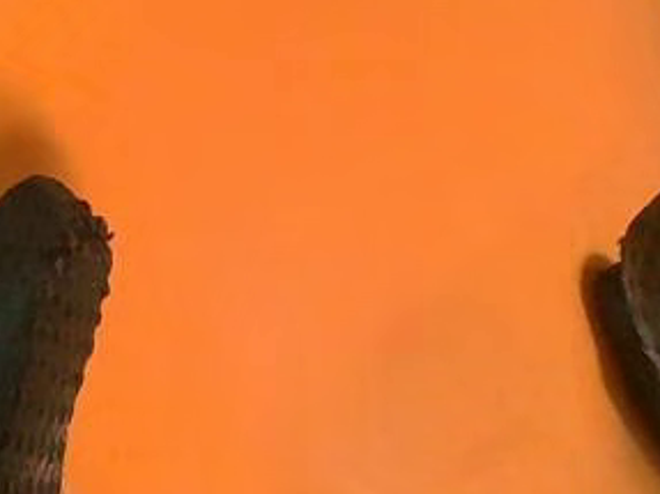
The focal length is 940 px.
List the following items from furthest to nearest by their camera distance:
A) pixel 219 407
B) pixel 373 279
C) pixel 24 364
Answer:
pixel 373 279, pixel 219 407, pixel 24 364

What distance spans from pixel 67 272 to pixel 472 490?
9.9 cm

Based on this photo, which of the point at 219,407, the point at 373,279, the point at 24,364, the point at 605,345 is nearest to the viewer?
the point at 24,364

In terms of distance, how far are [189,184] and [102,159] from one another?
0.054ft

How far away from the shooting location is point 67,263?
8.2cm

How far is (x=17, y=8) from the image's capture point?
11.5 cm

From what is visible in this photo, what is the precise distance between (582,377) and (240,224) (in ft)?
0.295

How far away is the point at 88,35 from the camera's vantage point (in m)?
0.123

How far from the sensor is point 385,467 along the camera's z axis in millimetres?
146

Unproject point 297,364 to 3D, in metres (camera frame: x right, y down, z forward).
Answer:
(-0.005, 0.017, 0.141)

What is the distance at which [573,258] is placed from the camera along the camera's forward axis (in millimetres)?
204

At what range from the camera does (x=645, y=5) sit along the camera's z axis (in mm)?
260

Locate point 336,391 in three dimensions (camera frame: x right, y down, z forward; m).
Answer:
(0.001, 0.022, 0.144)

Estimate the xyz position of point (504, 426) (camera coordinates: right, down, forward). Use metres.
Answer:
(0.031, 0.032, 0.171)

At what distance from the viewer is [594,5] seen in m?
0.243

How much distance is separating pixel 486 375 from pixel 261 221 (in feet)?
0.180

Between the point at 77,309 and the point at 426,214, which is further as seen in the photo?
the point at 426,214

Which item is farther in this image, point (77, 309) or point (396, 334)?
point (396, 334)

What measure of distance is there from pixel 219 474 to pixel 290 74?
0.220 feet

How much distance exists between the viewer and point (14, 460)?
70mm

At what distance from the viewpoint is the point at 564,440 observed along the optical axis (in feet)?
0.604

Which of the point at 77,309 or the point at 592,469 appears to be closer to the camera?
the point at 77,309
